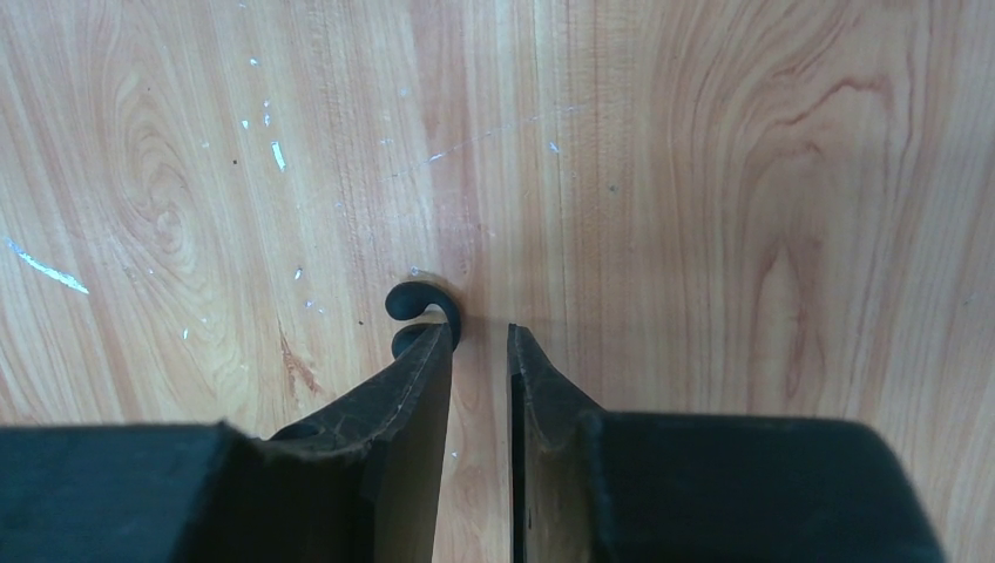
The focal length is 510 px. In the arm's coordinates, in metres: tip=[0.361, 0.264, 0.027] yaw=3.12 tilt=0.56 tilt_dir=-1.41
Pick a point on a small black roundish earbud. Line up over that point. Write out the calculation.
Small black roundish earbud: at (417, 314)
Where the gripper would land: (478, 323)
Error right in the image ≈ -0.020 m
Error up in the image ≈ 0.003 m
Image right, in the arm's axes = (cos(yaw), sin(yaw)) = (cos(3.12), sin(3.12)) = (-1.000, 0.022)
Image up, in the arm's axes = (-sin(yaw), cos(yaw)) = (-0.022, -1.000)
Move = error right × image right + error up × image up = -0.020 × (-1.000, 0.022) + 0.003 × (-0.022, -1.000) = (0.020, -0.003) m
Goal = tip + move = (0.361, 0.264) + (0.020, -0.003) = (0.381, 0.261) m
Distance to move = √(0.020² + (-0.003)²) = 0.02022 m
Lined up already (within 0.02 m)? 0.02022 ≥ 0.02, so no
